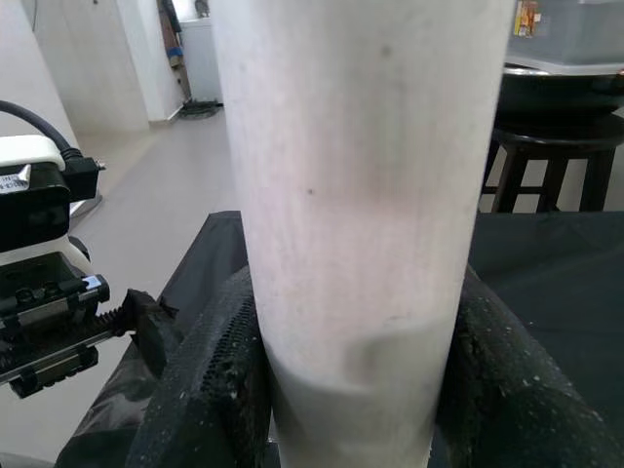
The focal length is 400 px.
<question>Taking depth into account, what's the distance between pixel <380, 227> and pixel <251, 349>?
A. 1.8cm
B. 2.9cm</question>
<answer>B. 2.9cm</answer>
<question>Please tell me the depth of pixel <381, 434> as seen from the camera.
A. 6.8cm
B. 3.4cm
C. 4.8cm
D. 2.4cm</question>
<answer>A. 6.8cm</answer>
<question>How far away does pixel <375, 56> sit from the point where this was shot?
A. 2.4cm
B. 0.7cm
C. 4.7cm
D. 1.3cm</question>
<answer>C. 4.7cm</answer>
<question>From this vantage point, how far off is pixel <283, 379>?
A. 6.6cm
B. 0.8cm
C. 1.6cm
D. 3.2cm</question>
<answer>A. 6.6cm</answer>
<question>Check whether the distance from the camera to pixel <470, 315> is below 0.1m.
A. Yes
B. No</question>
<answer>A. Yes</answer>
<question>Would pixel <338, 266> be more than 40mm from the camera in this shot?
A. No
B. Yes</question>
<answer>B. Yes</answer>
